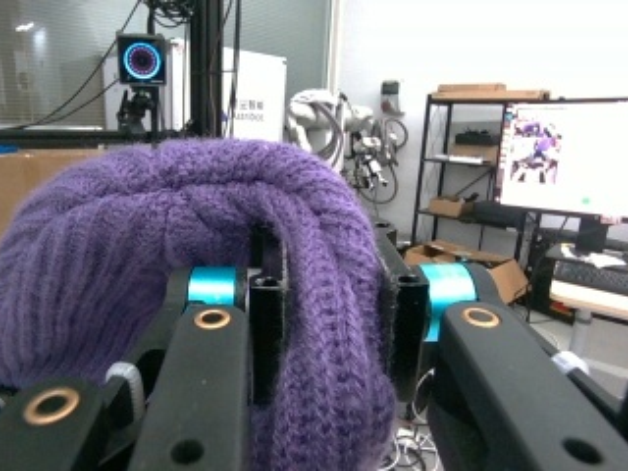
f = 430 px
camera depth of the point at x=499, y=230 - 2.90m
camera depth of the monitor @ x=595, y=159 - 1.35m
camera depth of the purple knit hat @ x=156, y=236 - 0.10m
camera depth of the point at x=32, y=187 - 1.57m
camera depth of the point at x=475, y=167 - 3.02m
camera depth of the point at x=340, y=99 - 3.01m
line length the monitor @ x=595, y=159 to the point at x=53, y=156 - 1.89m
nearest to cam (the point at x=53, y=156|the point at x=373, y=169) - the point at x=53, y=156
